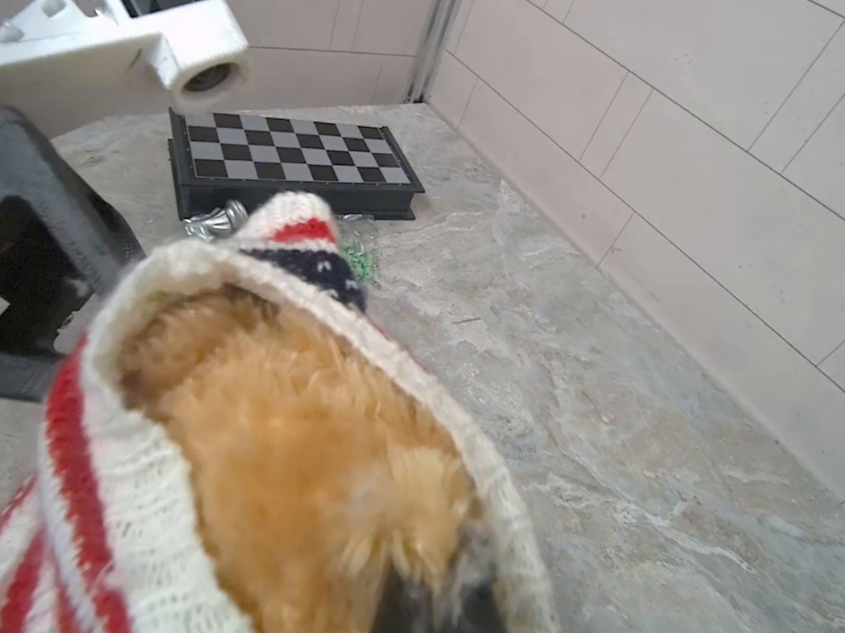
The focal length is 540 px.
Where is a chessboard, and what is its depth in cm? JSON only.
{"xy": [240, 158], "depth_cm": 53.5}
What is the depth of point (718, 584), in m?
0.412
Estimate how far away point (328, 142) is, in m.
0.607
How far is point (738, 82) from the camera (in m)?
0.554
